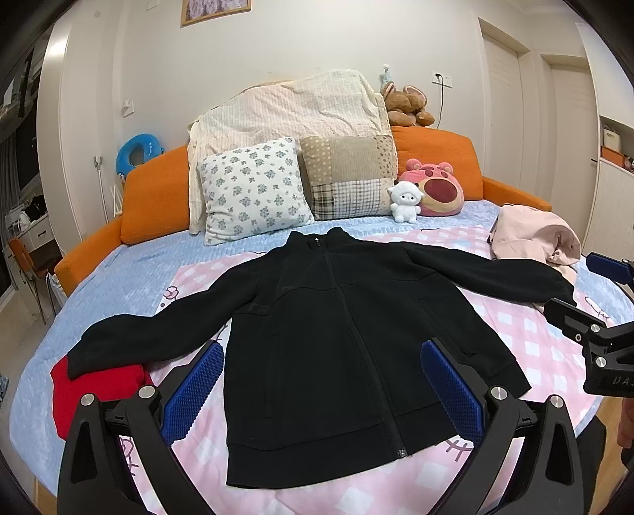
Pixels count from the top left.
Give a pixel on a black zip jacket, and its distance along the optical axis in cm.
x=329, y=349, 39.2 centimeters
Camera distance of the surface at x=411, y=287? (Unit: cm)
51.6 centimeters
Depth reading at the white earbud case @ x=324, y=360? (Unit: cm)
No white earbud case visible
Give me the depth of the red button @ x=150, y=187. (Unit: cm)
No red button visible
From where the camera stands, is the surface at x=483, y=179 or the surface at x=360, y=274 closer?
The surface at x=360, y=274
